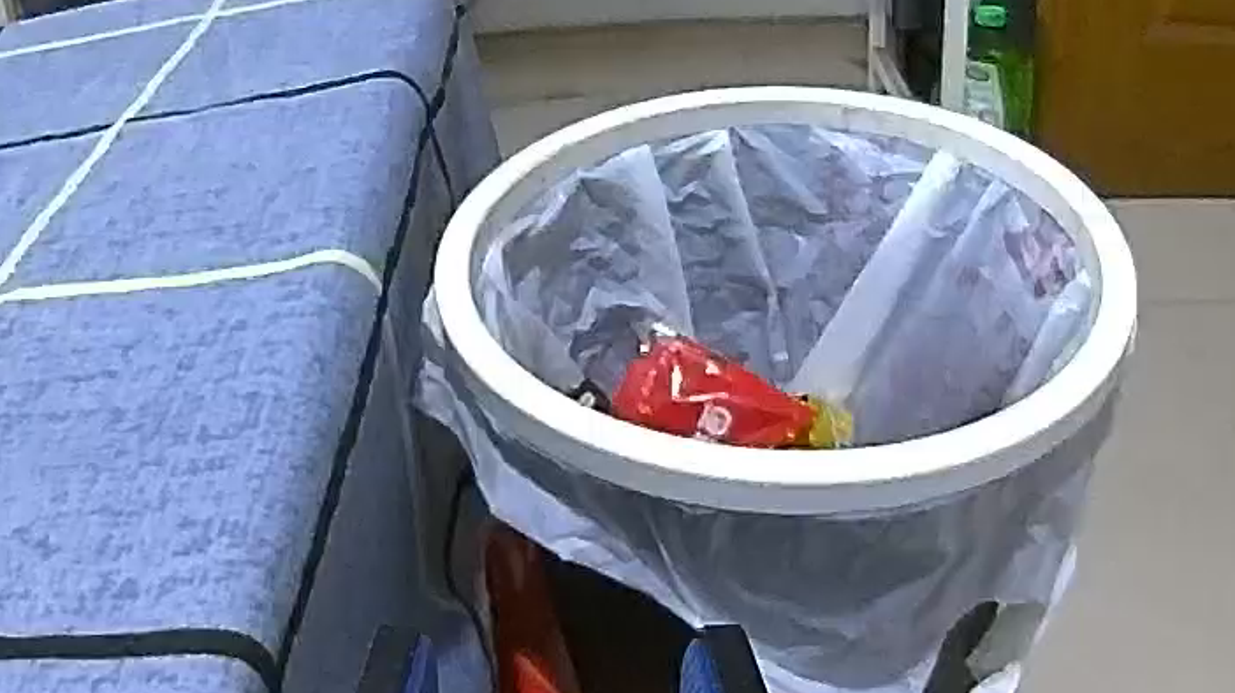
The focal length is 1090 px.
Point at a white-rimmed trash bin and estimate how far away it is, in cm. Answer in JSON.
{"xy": [903, 262], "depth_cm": 43.7}
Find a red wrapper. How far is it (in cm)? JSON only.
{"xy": [678, 389], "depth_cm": 42.3}
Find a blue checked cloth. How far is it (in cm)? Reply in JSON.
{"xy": [73, 294], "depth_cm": 34.1}
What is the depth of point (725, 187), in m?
0.46
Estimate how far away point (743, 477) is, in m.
0.28
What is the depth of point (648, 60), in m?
1.46
